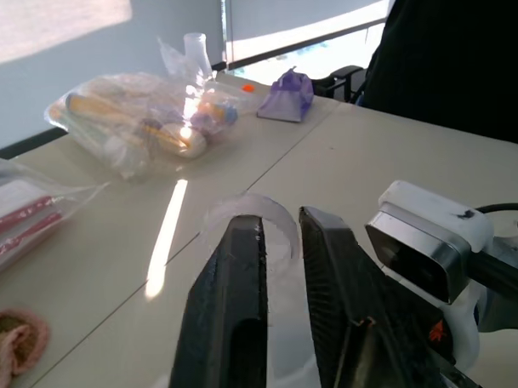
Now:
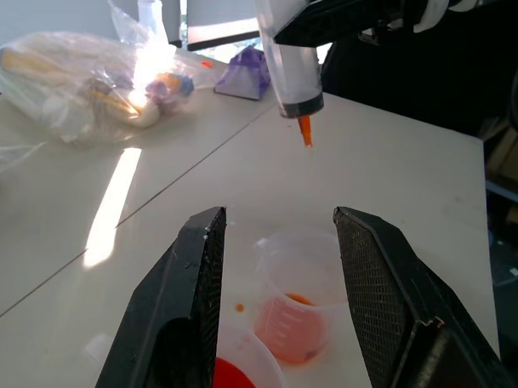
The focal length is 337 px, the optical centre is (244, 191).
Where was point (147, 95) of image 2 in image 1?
[195, 128]
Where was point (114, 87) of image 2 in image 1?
[165, 123]
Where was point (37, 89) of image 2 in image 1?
[99, 130]
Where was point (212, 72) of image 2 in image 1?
[254, 98]
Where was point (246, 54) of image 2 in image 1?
[287, 78]
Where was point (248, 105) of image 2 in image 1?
[291, 128]
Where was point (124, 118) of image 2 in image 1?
[174, 151]
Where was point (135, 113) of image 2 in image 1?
[184, 147]
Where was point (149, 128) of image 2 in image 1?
[197, 159]
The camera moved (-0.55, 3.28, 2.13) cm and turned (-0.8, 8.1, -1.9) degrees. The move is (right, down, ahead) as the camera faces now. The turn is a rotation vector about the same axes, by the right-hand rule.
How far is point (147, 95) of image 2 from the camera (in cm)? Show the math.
Same point in image 1: (195, 128)
Lens distortion: small
With the camera's turn undone = (195, 128) rotated by (0.8, -8.1, 1.9) degrees = (147, 119)
Shift in y = 119 - 95 = 24 px
Pixels from centre = 119 - 191 = -72 px
Depth = (focal length · move down - pixels from centre · move ahead) / shift = (337 · 3.28 - (-72) · 2.13) / 24 = (1105.36 - (-153.36)) / 24 = 1258.72 / 24 = 52.4 cm
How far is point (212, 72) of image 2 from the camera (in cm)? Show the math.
Same point in image 1: (254, 98)
Lens distortion: small
With the camera's turn undone = (254, 98) rotated by (0.8, -8.1, 1.9) degrees = (209, 92)
Shift in y = 92 - 72 = 20 px
Pixels from centre = 92 - 191 = -99 px
Depth = (focal length · move down - pixels from centre · move ahead) / shift = (337 · 3.28 - (-99) · 2.13) / 20 = (1105.36 - (-210.87)) / 20 = 1316.23 / 20 = 65.8 cm
